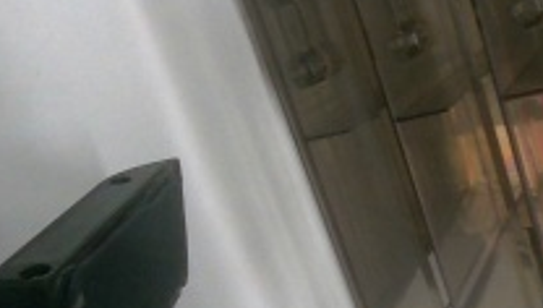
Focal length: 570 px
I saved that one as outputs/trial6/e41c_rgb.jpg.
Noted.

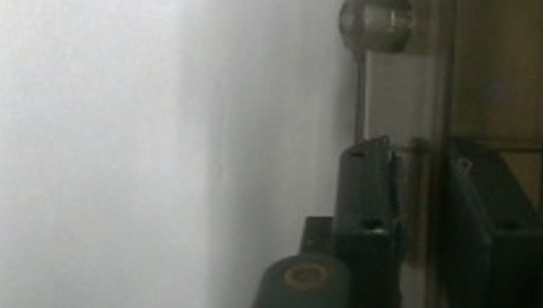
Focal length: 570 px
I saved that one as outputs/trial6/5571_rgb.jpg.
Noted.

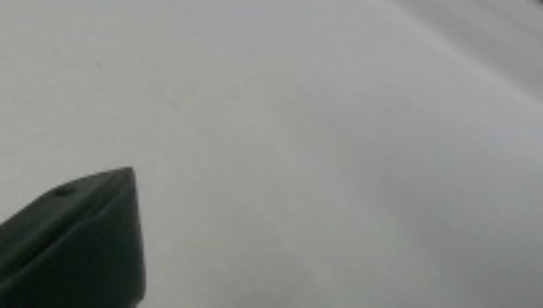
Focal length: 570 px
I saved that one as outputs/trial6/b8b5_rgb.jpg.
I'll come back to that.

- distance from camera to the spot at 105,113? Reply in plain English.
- Roughly 199mm from the viewpoint.
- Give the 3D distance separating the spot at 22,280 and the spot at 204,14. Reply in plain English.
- Estimated: 170mm.
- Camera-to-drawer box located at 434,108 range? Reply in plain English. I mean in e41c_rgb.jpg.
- The camera is 162mm from the drawer box located at 434,108.
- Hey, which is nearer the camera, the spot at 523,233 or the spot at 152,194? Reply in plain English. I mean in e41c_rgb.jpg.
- I'd say the spot at 152,194.
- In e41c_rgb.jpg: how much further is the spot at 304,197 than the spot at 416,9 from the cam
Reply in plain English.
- Something like 40mm.
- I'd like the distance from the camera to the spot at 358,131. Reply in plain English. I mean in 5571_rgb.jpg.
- Estimated at 159mm.
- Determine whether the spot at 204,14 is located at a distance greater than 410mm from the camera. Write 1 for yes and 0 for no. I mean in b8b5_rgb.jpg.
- 0
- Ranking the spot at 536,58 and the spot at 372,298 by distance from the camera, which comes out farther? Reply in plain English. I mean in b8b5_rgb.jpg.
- The spot at 536,58 lies farther out.
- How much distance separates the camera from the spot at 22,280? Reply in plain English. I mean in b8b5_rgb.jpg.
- Depth: 65mm.
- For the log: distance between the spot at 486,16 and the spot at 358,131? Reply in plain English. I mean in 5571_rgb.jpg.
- About 48mm.
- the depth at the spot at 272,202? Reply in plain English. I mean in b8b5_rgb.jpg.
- Depth: 169mm.
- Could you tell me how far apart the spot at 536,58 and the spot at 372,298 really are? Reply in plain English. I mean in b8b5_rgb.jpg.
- 104mm
